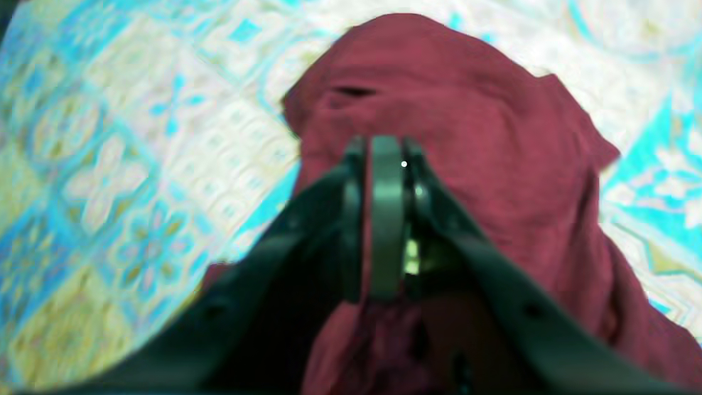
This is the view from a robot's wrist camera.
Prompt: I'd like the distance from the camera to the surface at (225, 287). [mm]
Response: 70 millimetres, roughly.

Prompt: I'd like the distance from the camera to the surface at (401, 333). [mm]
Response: 208 millimetres, roughly.

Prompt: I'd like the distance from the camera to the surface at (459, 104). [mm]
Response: 208 millimetres, roughly.

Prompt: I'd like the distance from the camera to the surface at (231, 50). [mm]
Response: 353 millimetres, roughly.

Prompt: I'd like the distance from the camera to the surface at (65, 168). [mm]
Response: 368 millimetres, roughly.

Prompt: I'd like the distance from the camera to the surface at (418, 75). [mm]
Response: 222 millimetres, roughly.

